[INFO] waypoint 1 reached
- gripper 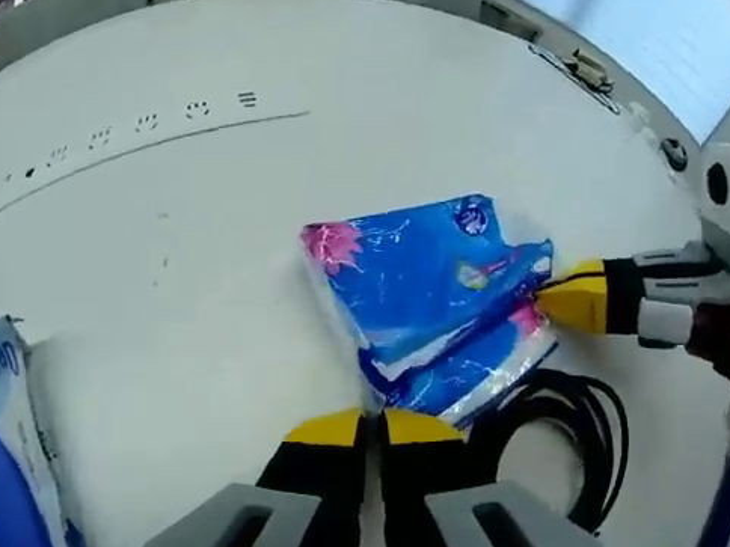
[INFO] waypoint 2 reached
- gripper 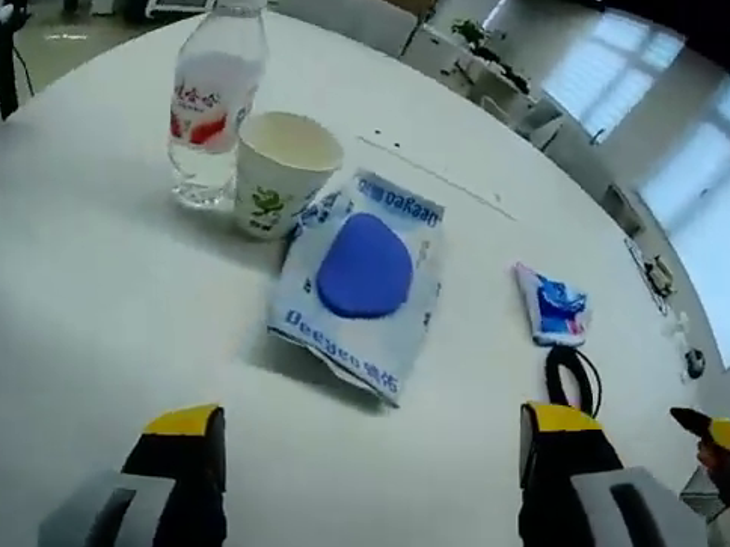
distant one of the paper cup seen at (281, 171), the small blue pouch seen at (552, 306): The small blue pouch.
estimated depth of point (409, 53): 2.45 m.
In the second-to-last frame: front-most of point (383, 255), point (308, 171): Point (383, 255).
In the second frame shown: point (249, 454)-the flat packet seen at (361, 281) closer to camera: Point (249, 454).
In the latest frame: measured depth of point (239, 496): 0.13 m.
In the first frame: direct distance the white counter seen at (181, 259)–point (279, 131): 0.12 m.
